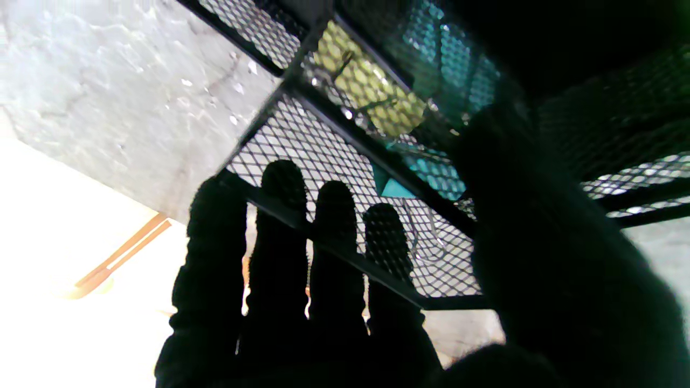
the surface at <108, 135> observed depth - 28.3 cm.
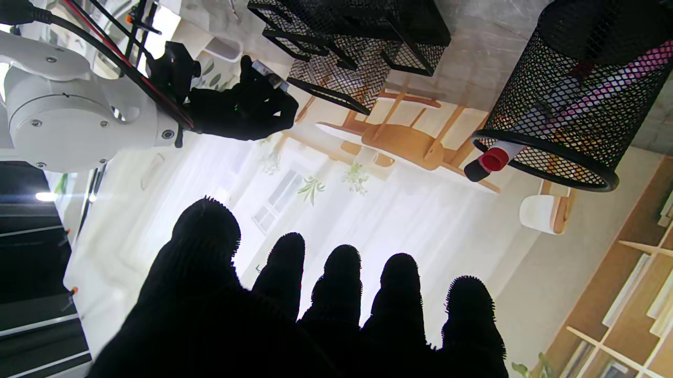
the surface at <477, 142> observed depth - 21.3 cm.
